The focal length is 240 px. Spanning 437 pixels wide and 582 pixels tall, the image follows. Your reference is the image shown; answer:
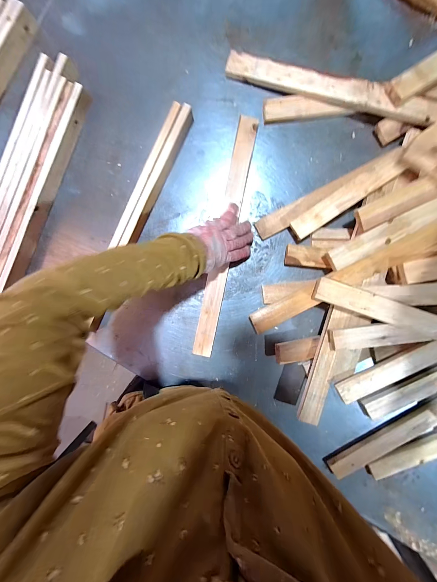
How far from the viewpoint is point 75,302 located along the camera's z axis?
236mm

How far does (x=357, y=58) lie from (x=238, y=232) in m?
0.413

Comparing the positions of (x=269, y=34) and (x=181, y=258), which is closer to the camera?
(x=181, y=258)

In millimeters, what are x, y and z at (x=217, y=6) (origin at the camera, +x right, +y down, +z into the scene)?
(-1, -561, 471)

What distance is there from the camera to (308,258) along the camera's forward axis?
482mm

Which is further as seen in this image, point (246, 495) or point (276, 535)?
point (246, 495)

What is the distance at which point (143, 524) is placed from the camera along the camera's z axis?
0.509ft

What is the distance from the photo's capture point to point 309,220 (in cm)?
46.4

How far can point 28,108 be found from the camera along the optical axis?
1.514 ft

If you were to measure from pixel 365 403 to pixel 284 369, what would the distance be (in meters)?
0.180

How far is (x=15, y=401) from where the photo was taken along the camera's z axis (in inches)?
6.56

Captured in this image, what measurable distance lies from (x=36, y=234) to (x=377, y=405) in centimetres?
80.7

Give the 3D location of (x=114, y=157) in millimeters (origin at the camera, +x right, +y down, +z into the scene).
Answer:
(-219, -282, 504)

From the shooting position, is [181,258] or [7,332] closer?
[7,332]

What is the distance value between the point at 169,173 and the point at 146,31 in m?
0.273

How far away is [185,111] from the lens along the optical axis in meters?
0.457

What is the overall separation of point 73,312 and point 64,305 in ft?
0.035

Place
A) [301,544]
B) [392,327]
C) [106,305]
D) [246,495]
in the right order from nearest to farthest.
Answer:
[301,544], [246,495], [106,305], [392,327]

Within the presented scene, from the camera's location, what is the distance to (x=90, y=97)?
48.6 centimetres

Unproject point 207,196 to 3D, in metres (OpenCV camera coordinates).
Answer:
(-0.024, -0.200, 0.503)

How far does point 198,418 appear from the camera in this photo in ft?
0.801

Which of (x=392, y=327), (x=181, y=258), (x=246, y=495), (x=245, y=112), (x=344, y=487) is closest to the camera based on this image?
(x=246, y=495)

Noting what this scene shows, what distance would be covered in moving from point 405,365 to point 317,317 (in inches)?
6.84
